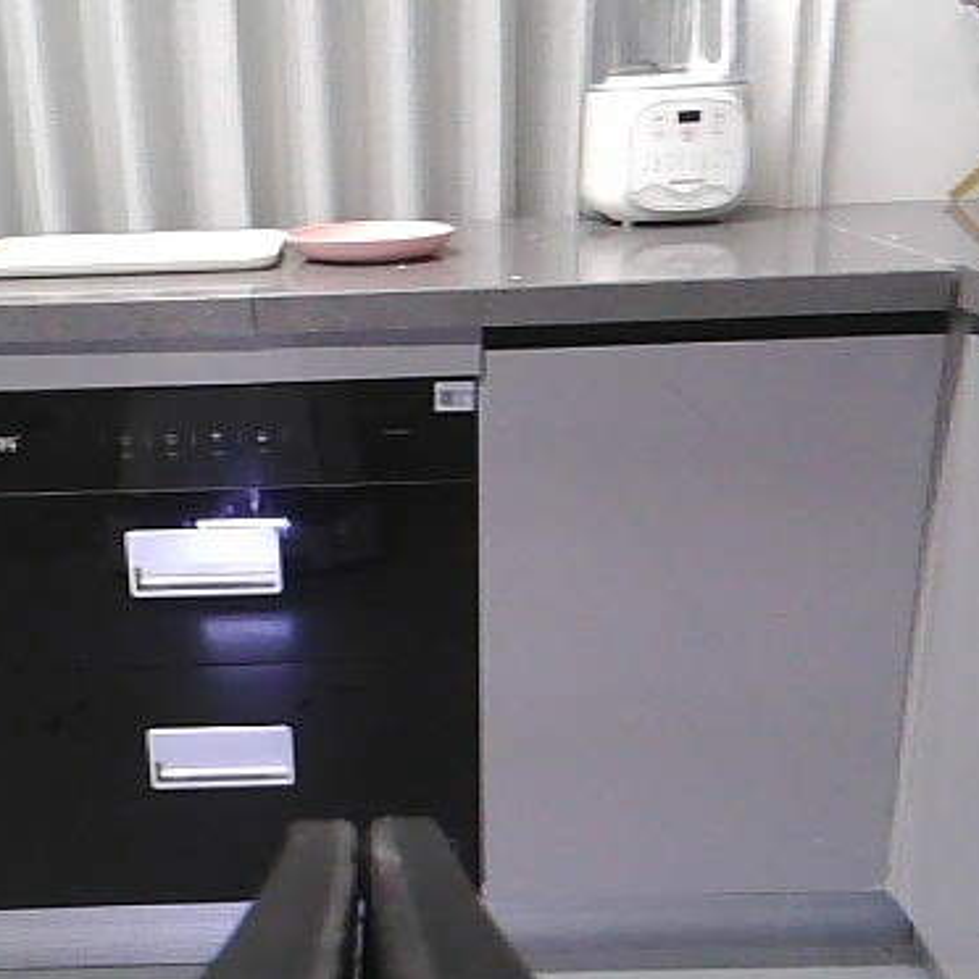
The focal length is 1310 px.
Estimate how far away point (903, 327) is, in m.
1.28
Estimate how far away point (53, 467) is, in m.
1.34
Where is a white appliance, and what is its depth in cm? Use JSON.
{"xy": [667, 130], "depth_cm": 160.0}
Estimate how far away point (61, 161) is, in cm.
183.3
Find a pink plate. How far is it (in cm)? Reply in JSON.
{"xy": [427, 238], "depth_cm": 148.9}
